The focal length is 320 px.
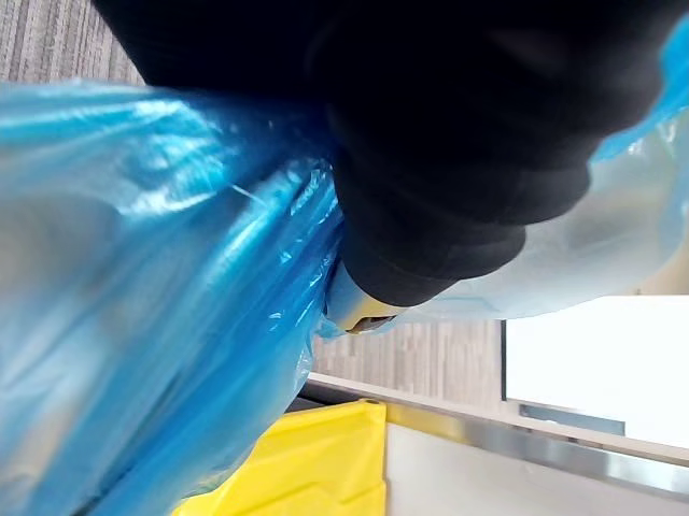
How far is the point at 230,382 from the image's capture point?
106 millimetres

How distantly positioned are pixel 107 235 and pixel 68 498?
0.07 meters

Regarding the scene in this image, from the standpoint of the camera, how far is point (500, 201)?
0.184ft

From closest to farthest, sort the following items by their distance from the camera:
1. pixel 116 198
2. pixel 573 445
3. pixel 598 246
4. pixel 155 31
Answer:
pixel 155 31, pixel 116 198, pixel 598 246, pixel 573 445

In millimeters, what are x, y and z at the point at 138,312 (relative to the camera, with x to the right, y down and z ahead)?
(-59, 12, 90)

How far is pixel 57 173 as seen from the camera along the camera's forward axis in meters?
0.08

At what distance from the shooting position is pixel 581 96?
42mm

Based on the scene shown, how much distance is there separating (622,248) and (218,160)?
22.3 centimetres

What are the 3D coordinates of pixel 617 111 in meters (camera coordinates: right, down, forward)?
(0.036, -0.021, 0.044)

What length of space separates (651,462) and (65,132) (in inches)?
18.31

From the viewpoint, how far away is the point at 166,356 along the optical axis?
9.2 cm

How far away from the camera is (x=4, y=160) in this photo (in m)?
0.08

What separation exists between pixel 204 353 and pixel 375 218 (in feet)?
0.22

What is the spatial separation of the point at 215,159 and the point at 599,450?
42.7 centimetres

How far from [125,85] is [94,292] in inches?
2.08

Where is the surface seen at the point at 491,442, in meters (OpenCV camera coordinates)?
(0.163, 0.205, 0.384)

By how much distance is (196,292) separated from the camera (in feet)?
0.30

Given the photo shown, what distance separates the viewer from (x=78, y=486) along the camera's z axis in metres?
0.09

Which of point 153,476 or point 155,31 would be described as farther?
point 153,476

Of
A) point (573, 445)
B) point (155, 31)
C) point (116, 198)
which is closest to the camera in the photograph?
point (155, 31)

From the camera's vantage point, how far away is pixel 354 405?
38.8 centimetres

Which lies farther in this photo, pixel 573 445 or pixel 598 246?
pixel 573 445

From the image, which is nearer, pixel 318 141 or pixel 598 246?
pixel 318 141
